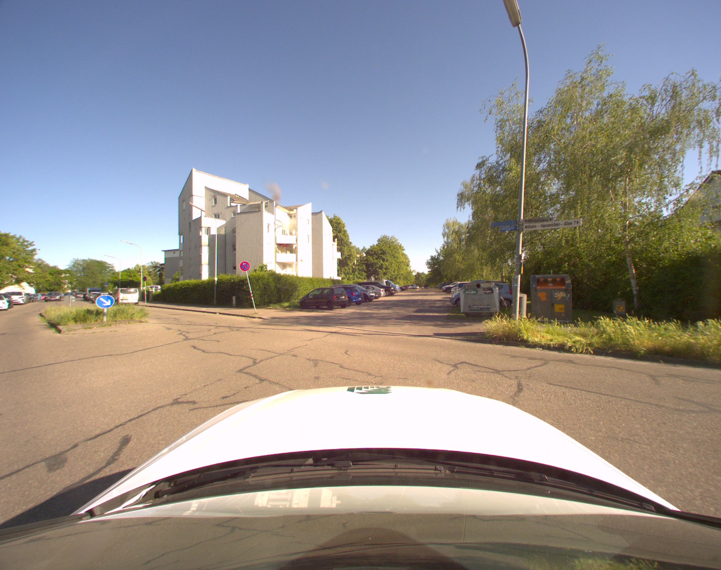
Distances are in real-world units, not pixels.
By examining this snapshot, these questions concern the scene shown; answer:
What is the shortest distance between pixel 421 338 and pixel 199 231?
41.6 meters

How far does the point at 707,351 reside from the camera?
17.6ft

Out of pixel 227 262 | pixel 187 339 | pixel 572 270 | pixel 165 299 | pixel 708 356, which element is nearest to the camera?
pixel 708 356

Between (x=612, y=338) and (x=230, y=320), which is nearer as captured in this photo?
(x=612, y=338)

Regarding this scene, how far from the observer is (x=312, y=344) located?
7.37m

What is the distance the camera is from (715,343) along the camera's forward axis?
533cm

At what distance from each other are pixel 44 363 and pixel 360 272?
232 feet

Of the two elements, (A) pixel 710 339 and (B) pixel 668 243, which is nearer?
(A) pixel 710 339

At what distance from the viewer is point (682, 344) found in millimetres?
5602

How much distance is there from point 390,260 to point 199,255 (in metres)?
50.1

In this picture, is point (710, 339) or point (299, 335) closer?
point (710, 339)

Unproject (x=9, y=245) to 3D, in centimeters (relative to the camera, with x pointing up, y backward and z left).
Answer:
(830, -6065, 8006)

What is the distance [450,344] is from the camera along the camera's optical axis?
7.36 meters

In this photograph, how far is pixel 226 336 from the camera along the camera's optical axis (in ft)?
28.9

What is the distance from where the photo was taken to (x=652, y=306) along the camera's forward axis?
943 centimetres

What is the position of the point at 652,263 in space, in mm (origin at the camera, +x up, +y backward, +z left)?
(778, -10978, -11696)

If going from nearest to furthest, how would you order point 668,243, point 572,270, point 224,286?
point 668,243 → point 572,270 → point 224,286

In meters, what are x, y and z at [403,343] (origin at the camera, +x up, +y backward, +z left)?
(-1.65, -7.57, -1.07)

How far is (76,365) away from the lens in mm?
5598

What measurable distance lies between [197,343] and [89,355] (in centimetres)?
223

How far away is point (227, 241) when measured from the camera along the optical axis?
4120 cm

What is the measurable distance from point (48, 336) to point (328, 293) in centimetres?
1184

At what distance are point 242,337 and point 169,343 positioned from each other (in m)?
1.93
